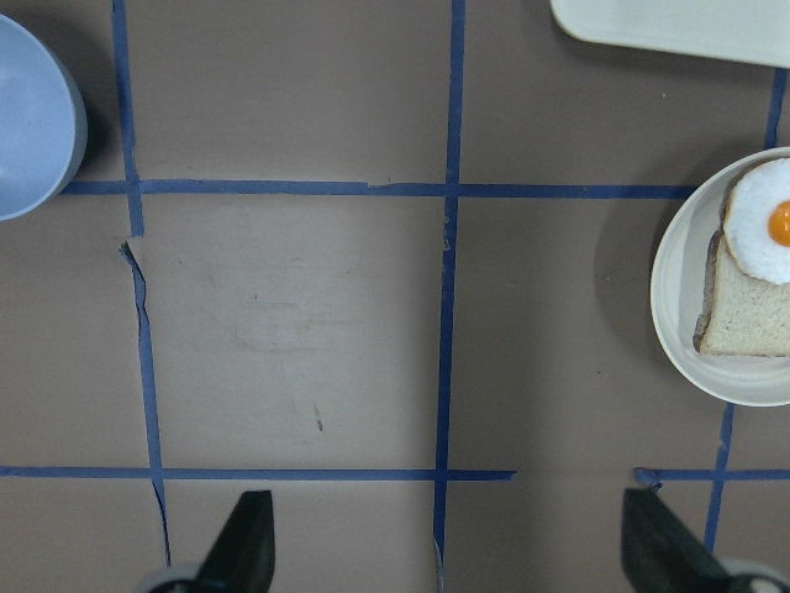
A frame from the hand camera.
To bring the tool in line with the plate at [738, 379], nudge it right.
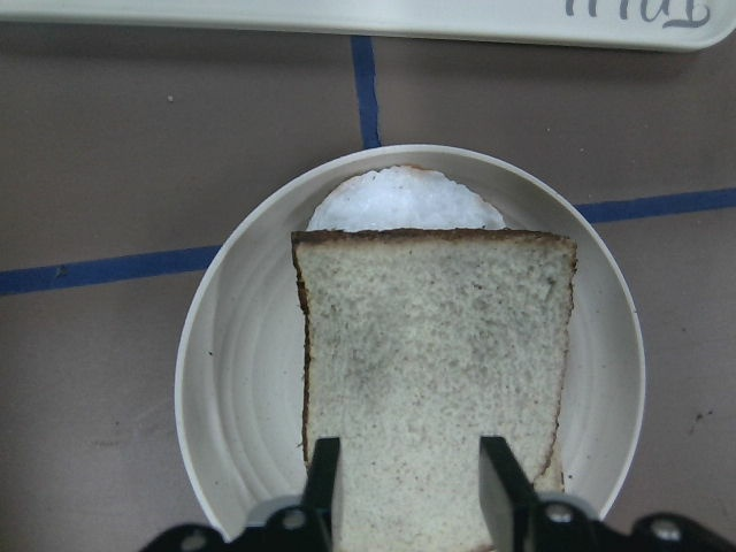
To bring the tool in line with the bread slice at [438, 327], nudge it right.
